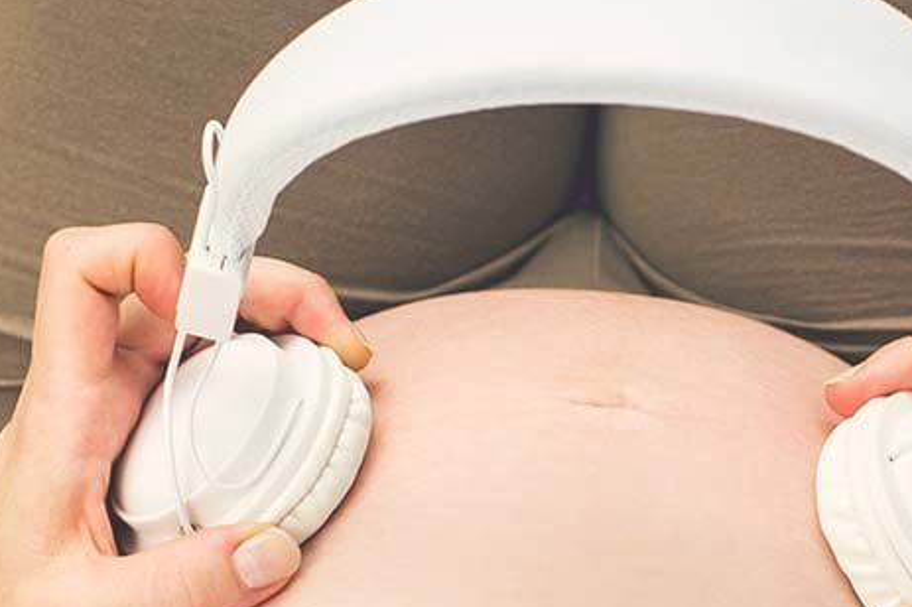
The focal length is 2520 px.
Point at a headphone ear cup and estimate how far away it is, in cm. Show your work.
Position in the image: (247, 442)
Edge pixels: (111, 507), (365, 387)
Apparent span = √((365 - 111)² + (507 - 387)²) = 281 px
Physical span ≈ 6.9 cm
Depth = focal length · physical span / apparent span = 2520 · 6.9 / 281 = 61.9 cm
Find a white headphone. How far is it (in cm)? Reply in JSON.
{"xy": [686, 62], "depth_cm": 49.9}
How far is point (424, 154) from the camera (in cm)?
76.0
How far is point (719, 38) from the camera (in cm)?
50.2
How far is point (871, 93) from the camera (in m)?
0.509
